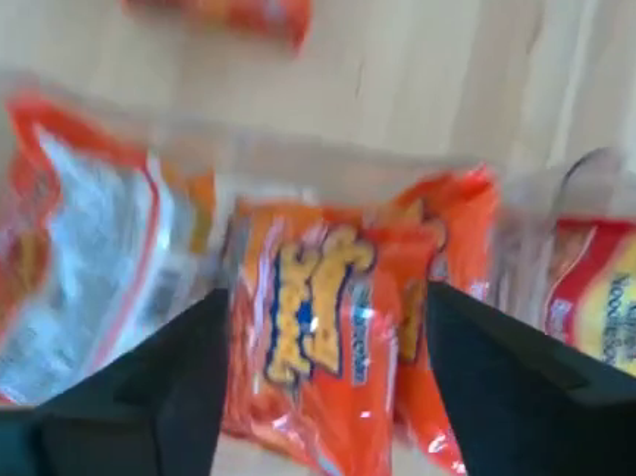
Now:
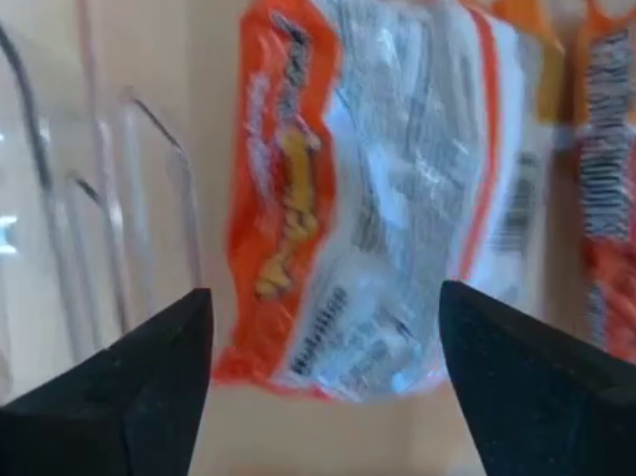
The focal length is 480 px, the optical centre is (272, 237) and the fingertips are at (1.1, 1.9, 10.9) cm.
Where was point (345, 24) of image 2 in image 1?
[68, 180]
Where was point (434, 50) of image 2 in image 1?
[117, 204]
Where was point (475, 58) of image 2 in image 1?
[144, 212]
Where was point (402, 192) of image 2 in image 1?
[80, 281]
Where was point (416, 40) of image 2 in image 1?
[107, 197]
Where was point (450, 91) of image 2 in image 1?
[120, 228]
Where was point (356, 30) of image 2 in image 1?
[73, 184]
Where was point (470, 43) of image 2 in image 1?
[140, 206]
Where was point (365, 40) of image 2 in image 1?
[73, 186]
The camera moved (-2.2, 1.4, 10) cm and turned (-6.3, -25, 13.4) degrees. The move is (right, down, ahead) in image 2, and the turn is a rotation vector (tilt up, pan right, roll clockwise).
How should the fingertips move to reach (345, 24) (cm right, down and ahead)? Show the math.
Same point in image 1: (68, 180)
Lens distortion: small
Corrected for the turn = (68, 180) rotated by (6.3, 25, -13.4) degrees = (273, 155)
Disparity in y = 155 - 24 = 131 px
Pixels from centre = 155 - 237 = -82 px
Depth = (focal length · move down - pixels from centre · move ahead) / disparity = (480 · 1.4 - (-82) · 10) / 131 = (672 - (-820)) / 131 = 1492 / 131 = 11.4 cm
Right of the camera = (x - centre x) · depth / focal length = (345 - 272) · 11.4 / 480 = 1.7 cm
Down from the camera = (y - centre y) · depth / focal length = (24 - 237) · 11.4 / 480 = -5.1 cm
Offset = (right, down, depth) - fingertips = (1.7, -5.1, 11.4) - (1.1, 1.9, 10.9) = (0.6, -7.0, 0.5) cm
Between the fingers? no
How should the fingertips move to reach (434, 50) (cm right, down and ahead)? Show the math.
Same point in image 1: (117, 204)
Lens distortion: small
Corrected for the turn = (117, 204) rotated by (6.3, 25, -13.4) degrees = (320, 164)
Disparity in x = 320 - 434 = -114 px
Pixels from centre = 320 - 272 = 48 px
Depth = (focal length · move right - pixels from centre · move ahead) / disparity = (480 · (-2.2) - 48 · 10) / (-114) = (-1056 - 480) / (-114) = -1536 / (-114) = 13.5 cm
Right of the camera = (x - centre x) · depth / focal length = (434 - 272) · 13.5 / 480 = 4.6 cm
Down from the camera = (y - centre y) · depth / focal length = (50 - 237) · 13.5 / 480 = -5.3 cm
Offset = (right, down, depth) - fingertips = (4.6, -5.3, 13.5) - (1.1, 1.9, 10.9) = (3.5, -7.2, 2.6) cm
Between the fingers? no
